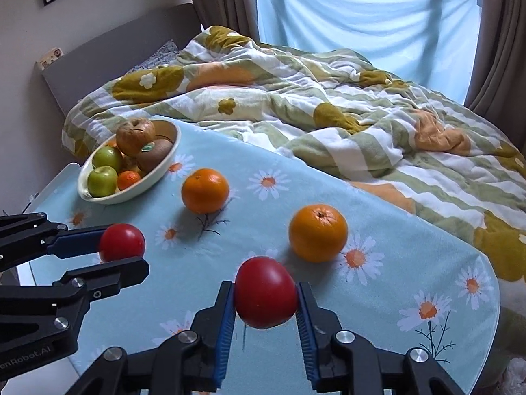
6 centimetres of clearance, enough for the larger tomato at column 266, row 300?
yep
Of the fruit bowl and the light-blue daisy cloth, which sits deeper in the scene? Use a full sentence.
Comparing how far the fruit bowl and the light-blue daisy cloth are from the camera, the farther is the fruit bowl.
